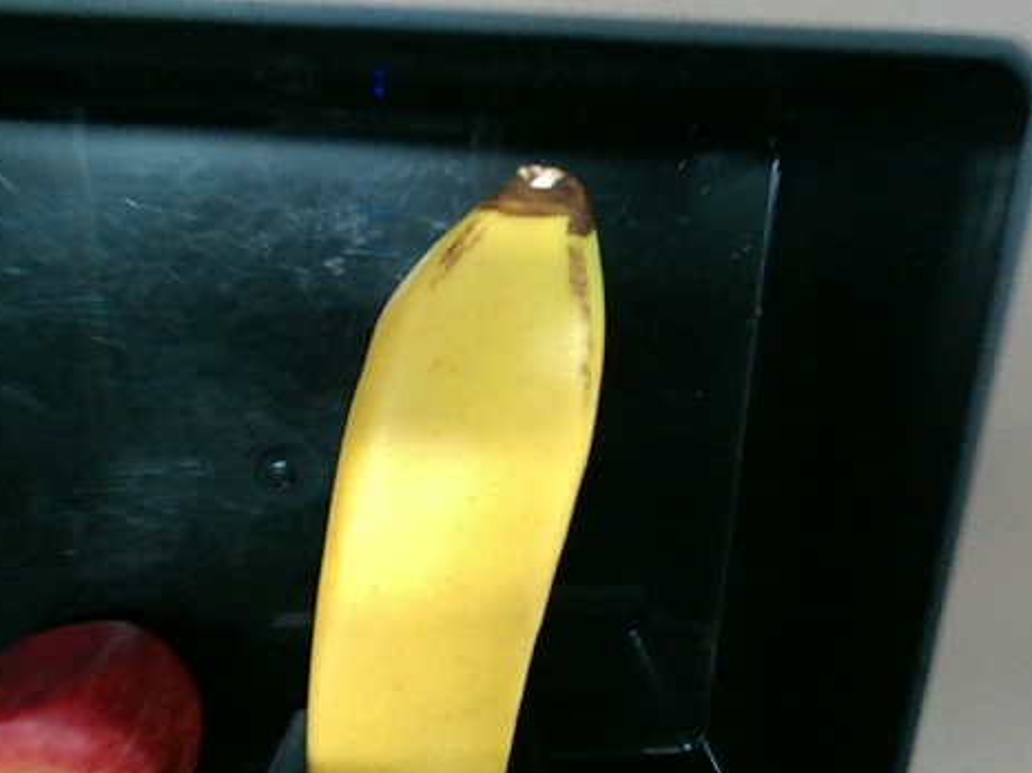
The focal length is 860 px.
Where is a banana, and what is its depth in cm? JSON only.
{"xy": [455, 559], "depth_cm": 12.0}
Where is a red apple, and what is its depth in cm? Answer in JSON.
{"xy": [54, 747], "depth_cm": 22.4}
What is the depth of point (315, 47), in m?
0.18
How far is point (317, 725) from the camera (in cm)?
12.9
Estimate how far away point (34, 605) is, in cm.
28.0
